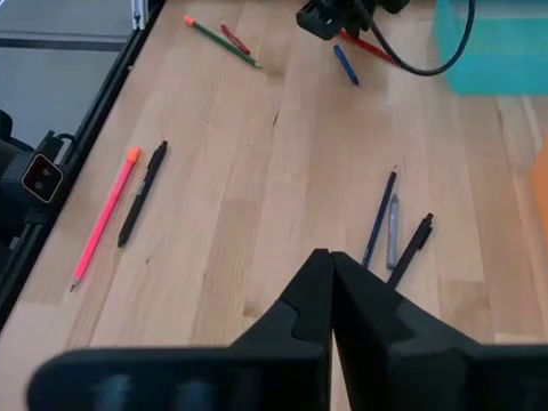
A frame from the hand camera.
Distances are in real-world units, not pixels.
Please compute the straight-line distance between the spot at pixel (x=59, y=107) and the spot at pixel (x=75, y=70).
~275mm

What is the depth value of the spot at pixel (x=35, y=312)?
~385mm

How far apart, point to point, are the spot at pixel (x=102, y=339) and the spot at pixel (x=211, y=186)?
~194mm

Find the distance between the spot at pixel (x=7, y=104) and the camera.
~1927mm

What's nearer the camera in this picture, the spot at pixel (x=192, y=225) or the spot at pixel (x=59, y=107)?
the spot at pixel (x=192, y=225)

